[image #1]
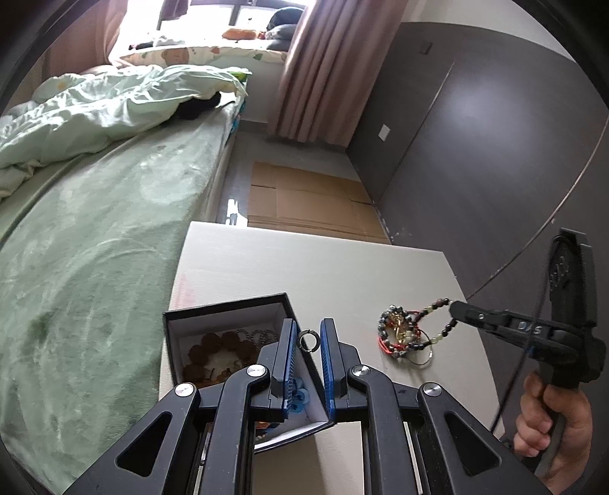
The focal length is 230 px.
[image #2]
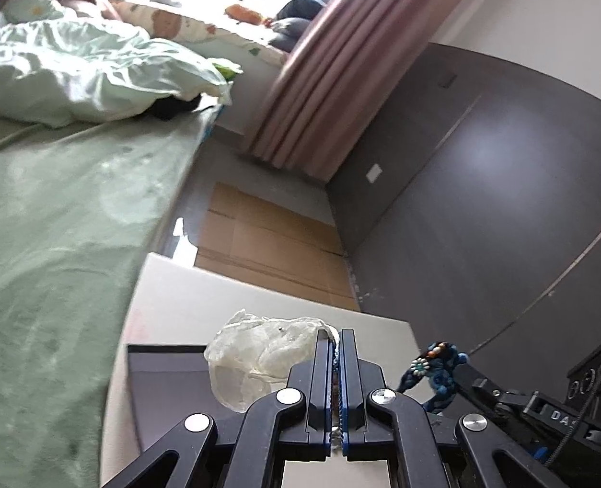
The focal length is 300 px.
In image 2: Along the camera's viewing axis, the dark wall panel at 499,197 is 0.73 metres out.
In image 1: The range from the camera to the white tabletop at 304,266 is 0.29 metres.
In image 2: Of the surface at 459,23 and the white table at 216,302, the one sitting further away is the surface at 459,23.
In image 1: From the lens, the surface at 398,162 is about 1.03 metres away.
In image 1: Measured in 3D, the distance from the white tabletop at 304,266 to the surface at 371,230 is 0.89 metres.
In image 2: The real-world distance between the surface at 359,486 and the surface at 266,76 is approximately 1.69 metres.
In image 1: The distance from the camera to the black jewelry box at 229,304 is 0.17 metres.
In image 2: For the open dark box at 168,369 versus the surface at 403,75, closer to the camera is the open dark box at 168,369.
